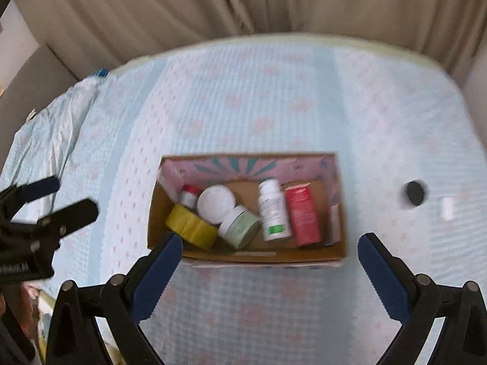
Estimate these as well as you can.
Question: If the arm was aimed at the white pill bottle at 272,209 but stopped at the yellow tape roll, on which side of its target did it miss, right or left?
Answer: Left

Question: From the camera, which is not to the right of the other, the white pill bottle at 272,209 or the yellow tape roll?
Answer: The yellow tape roll

